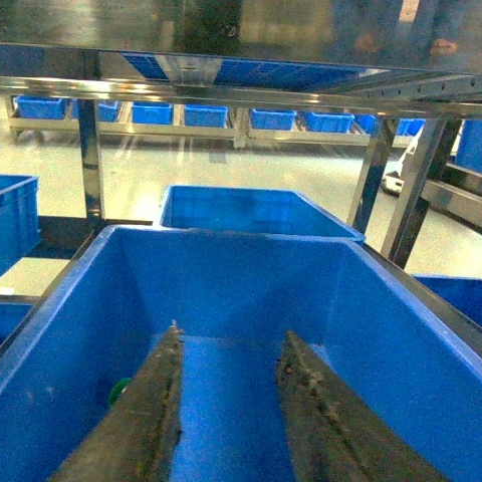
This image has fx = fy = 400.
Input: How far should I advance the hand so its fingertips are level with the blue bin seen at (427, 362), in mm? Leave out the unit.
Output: 179
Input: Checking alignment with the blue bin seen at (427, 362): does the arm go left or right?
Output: right
